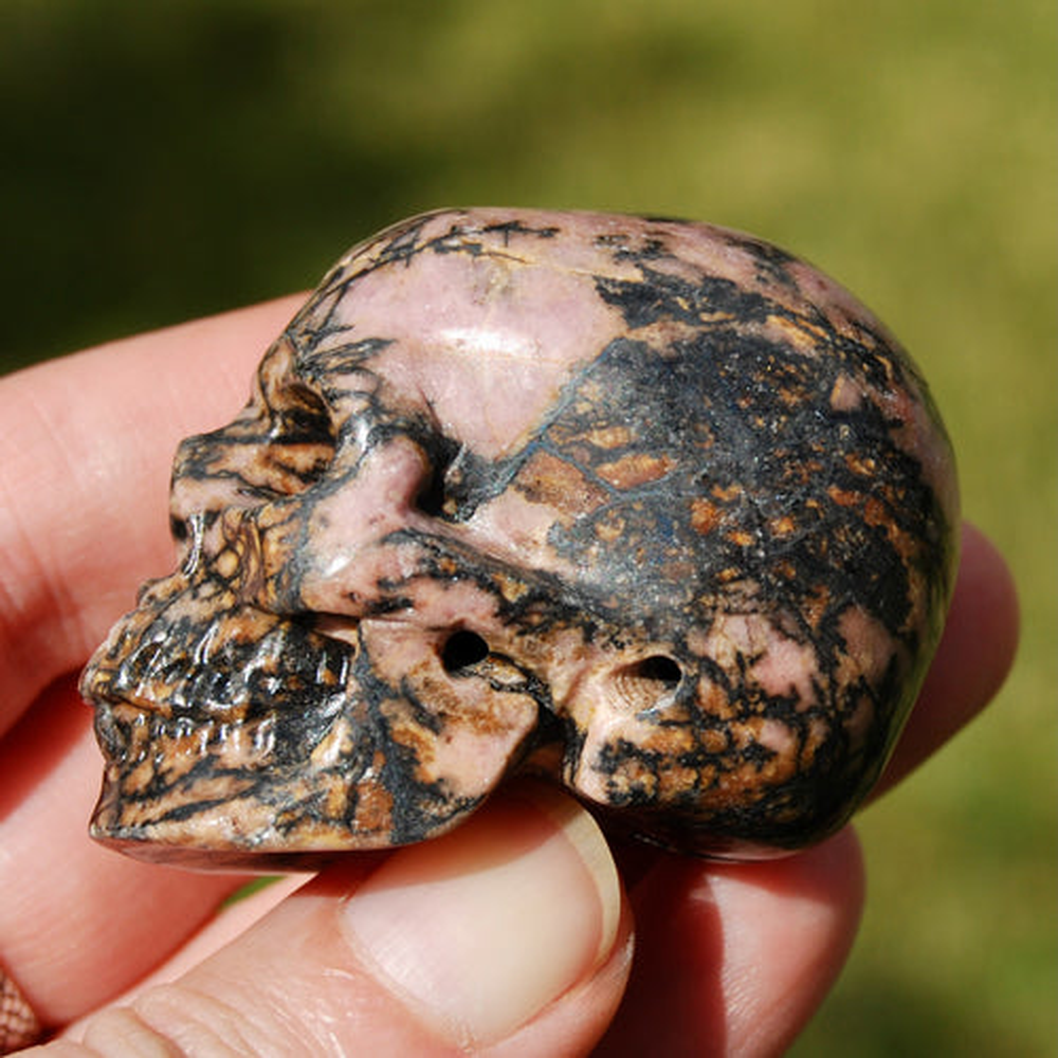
The estimated width of the rhodonite skull at (540, 553) is 36 millimetres.
Measured from the camera, the rhodonite skull at (540, 553) is 115 millimetres away.
